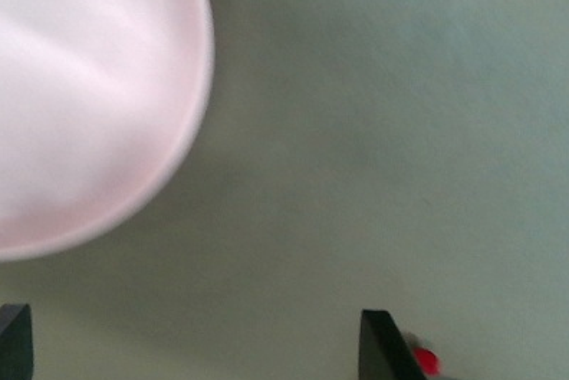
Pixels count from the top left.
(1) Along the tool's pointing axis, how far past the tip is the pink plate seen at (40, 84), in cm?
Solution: 7.9 cm
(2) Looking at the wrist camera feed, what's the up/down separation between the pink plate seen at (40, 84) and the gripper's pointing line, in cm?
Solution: Up by 7.5 cm
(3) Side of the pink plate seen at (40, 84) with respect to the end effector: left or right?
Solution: Left
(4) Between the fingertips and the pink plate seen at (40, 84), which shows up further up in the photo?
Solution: The pink plate seen at (40, 84)
